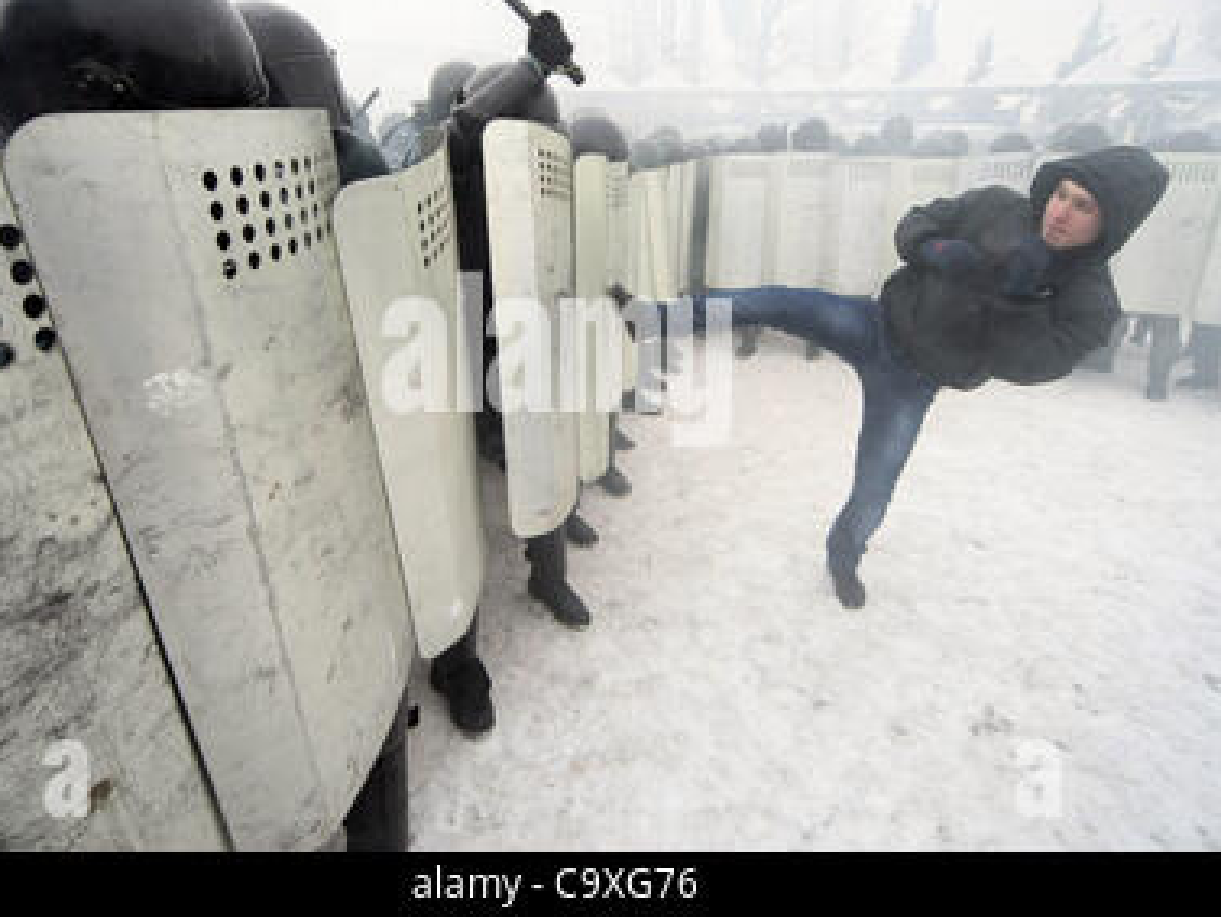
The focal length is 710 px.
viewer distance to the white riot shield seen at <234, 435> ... 2.9 ft.
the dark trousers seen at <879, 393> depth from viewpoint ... 6.1 ft.
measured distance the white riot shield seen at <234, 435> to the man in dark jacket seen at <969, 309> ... 5.2 ft.
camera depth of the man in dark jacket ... 5.4 ft.
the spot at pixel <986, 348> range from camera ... 5.4 ft.
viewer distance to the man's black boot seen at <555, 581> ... 6.2 ft.
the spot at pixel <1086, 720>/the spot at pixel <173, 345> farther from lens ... The spot at pixel <1086, 720>.
